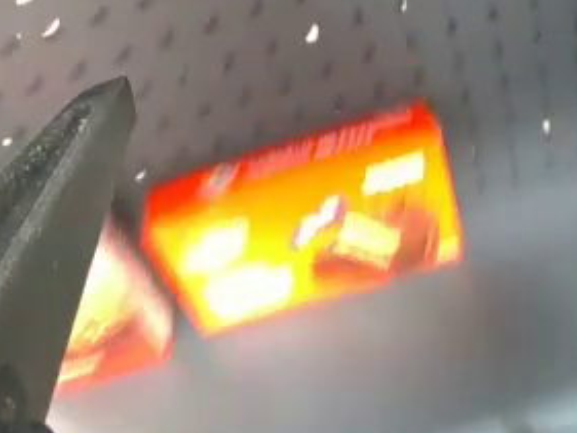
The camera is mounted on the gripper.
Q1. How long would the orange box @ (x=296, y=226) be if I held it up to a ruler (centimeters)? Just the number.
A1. 17.7

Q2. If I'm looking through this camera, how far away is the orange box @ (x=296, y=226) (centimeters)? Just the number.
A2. 40.0

